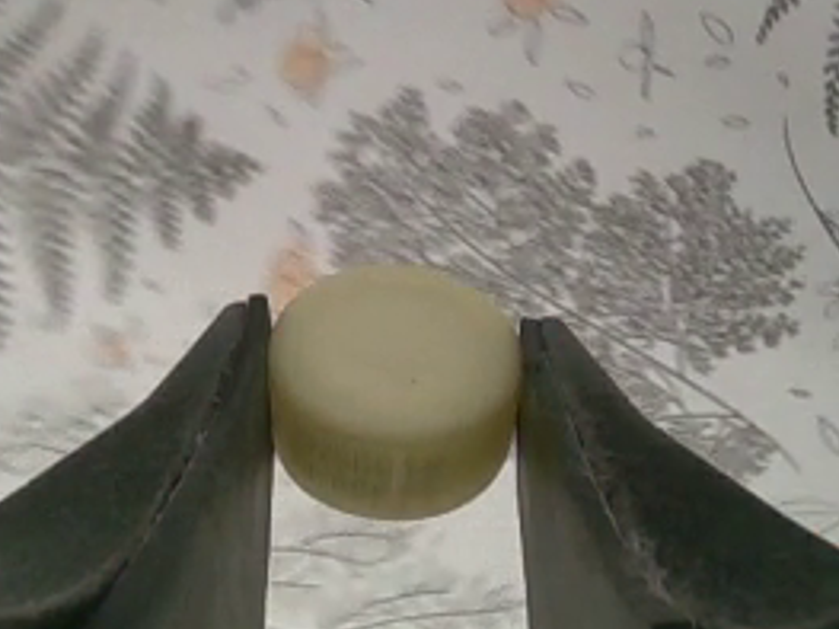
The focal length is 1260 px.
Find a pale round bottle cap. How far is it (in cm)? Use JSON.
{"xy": [393, 359], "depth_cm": 13.9}
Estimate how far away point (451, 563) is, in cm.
29.6
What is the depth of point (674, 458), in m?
0.10
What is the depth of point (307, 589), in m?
0.30
